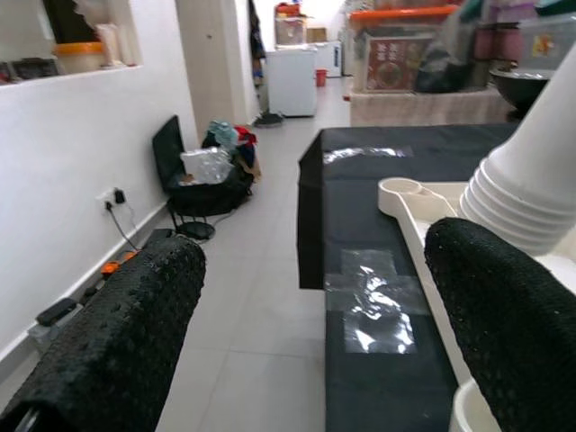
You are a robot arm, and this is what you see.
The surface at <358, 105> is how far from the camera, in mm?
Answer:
Around 1405 mm.
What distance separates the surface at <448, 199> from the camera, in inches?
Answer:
Around 17.8 in.
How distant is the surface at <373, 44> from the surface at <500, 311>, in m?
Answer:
Around 1.433 m.
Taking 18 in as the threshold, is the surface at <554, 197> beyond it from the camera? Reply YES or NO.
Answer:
NO.
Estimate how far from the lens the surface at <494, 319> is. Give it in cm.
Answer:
Around 7.2 cm.
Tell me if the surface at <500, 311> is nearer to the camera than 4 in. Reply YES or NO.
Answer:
YES.
